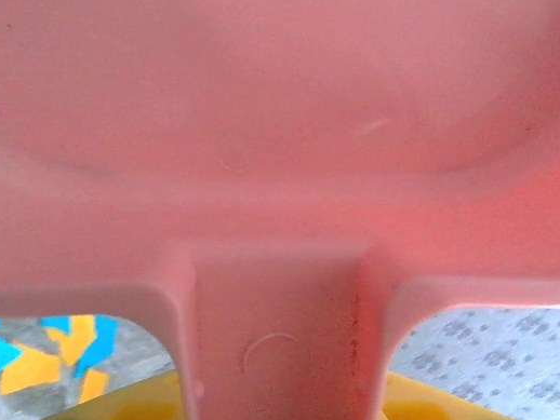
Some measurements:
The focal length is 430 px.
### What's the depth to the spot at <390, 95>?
About 3.0 inches.

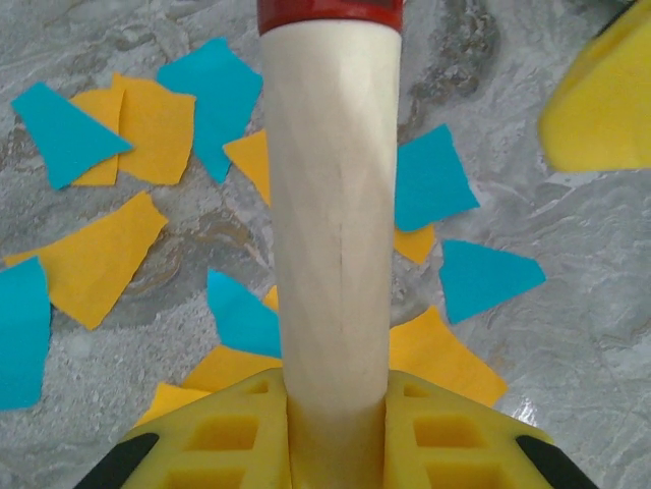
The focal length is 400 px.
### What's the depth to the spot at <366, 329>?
About 2.7 inches.

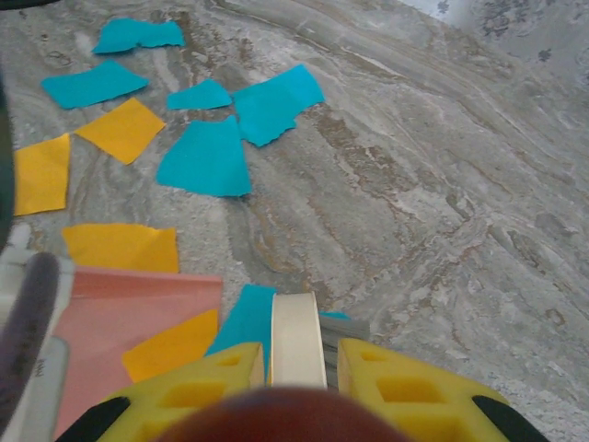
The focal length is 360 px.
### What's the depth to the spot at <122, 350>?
About 8.3 inches.

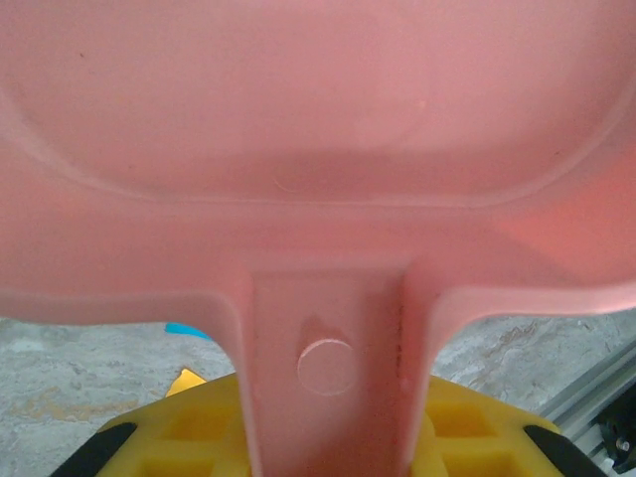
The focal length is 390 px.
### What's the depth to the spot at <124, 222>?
About 2.7 inches.

